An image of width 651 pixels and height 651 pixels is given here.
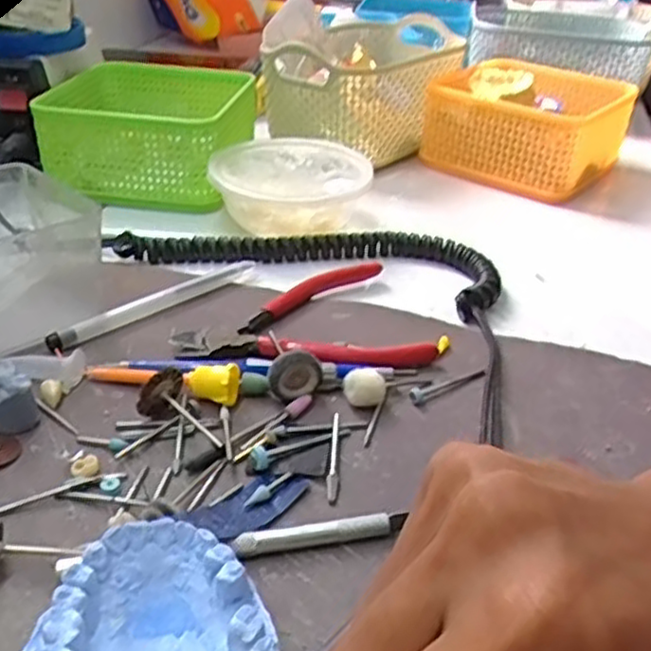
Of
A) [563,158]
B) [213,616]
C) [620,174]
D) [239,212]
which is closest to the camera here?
[213,616]

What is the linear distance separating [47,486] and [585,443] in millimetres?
225

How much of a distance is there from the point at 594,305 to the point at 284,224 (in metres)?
0.267

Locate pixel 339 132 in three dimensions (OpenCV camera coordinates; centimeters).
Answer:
(1.1, -14.4, 54.6)

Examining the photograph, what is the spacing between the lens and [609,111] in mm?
596

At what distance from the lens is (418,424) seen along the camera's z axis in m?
0.322

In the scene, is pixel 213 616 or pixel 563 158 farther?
pixel 563 158

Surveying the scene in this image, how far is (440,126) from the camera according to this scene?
56.9 cm

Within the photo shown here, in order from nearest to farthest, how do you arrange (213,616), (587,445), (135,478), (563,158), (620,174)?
(213,616), (135,478), (587,445), (563,158), (620,174)

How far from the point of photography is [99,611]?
217mm

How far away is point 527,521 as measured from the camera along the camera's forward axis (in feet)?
0.480

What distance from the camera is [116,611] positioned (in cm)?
21.9

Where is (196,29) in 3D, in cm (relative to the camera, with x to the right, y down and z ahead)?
(-15.3, -35.2, 87.0)

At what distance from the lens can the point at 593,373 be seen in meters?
0.363

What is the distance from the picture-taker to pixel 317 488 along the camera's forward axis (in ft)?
0.943

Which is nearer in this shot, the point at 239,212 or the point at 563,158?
the point at 239,212

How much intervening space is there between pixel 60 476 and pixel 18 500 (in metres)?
0.017

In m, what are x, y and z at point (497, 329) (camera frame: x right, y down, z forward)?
(0.094, 0.002, 0.403)

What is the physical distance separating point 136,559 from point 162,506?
33mm

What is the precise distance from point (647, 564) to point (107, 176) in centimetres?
43.3

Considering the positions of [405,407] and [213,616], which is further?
[405,407]

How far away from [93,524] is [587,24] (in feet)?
2.176

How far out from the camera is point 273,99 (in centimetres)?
56.6
